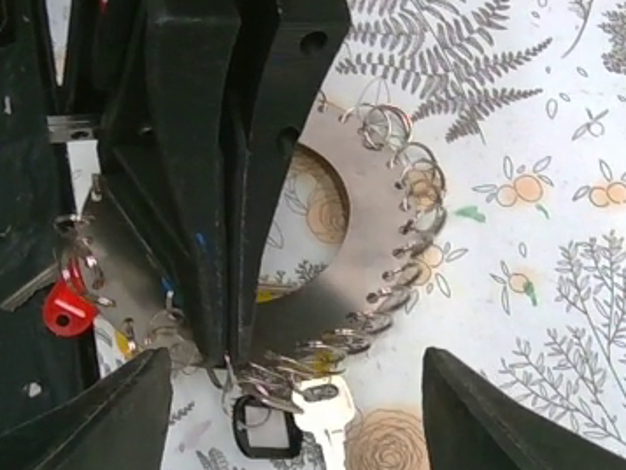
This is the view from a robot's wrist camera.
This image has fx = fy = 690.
<question>If someone pokes the right side of the black loop tag seen at 265,421 from the camera's perspective, does it slide closer or farther with respect to the red-tagged key seen at 64,309? Return JSON.</question>
<answer>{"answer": "closer"}</answer>
<question>Is it untrue that the red-tagged key seen at 64,309 is not left of the black loop tag seen at 265,421? Return JSON.</question>
<answer>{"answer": "yes"}</answer>
<question>If paint floods the photo upward from the bottom, does the black loop tag seen at 265,421 stay clear of it longer than the red-tagged key seen at 64,309? Return JSON.</question>
<answer>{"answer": "no"}</answer>
